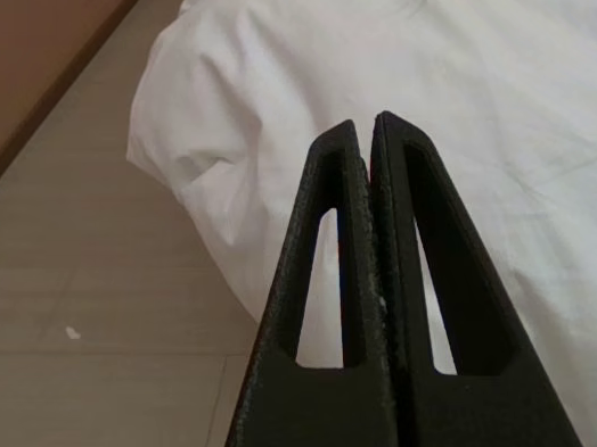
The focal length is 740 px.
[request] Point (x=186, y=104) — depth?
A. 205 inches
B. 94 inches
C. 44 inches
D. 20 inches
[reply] D
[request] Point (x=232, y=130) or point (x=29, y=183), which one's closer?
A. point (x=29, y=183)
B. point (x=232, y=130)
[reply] B
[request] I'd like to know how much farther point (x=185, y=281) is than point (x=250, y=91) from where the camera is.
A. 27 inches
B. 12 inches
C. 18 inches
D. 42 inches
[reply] A
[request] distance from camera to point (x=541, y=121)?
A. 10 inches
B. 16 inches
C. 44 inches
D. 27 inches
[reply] B
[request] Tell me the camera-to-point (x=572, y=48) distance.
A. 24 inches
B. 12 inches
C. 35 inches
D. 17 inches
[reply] D
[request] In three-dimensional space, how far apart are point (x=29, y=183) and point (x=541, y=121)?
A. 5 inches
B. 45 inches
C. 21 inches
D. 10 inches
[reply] B
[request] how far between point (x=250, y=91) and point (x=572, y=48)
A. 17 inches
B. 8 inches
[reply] B
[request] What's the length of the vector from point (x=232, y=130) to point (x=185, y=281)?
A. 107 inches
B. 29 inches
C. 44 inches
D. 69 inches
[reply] B
